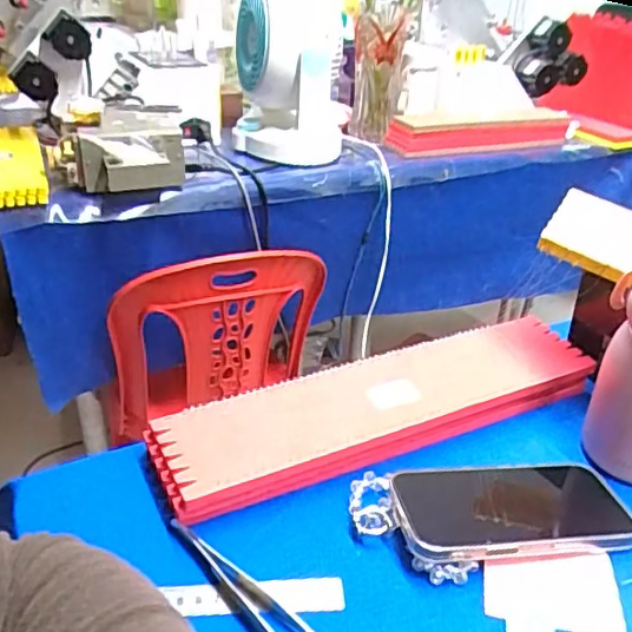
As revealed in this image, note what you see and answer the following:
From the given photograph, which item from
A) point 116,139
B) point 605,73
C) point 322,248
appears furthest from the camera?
point 605,73

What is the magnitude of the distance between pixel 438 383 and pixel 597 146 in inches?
40.60

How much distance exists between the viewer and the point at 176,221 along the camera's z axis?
1047mm

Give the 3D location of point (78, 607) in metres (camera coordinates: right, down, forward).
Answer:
(-0.091, 0.112, 0.259)

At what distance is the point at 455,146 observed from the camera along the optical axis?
1197 mm

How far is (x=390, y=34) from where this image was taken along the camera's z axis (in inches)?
47.65

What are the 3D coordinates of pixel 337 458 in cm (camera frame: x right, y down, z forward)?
(1.5, 9.7, 45.9)

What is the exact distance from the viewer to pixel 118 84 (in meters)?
1.241

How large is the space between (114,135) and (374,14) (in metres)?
0.555

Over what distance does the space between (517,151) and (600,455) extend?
2.857 feet

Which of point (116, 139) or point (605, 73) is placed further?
point (605, 73)

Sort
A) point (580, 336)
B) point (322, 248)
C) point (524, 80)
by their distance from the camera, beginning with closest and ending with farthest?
1. point (580, 336)
2. point (322, 248)
3. point (524, 80)

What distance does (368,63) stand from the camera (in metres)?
1.255

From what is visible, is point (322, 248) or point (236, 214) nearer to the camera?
point (236, 214)

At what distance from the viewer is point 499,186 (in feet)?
4.083

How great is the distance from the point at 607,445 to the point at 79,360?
818 millimetres

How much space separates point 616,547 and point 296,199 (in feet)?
2.598

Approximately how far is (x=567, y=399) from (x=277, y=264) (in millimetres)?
546

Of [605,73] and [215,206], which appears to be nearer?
[215,206]

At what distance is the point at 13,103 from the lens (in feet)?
4.547

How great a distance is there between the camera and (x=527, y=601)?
1.257 feet

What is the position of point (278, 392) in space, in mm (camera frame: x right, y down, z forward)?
(-28, 58, 508)

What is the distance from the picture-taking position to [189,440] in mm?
456
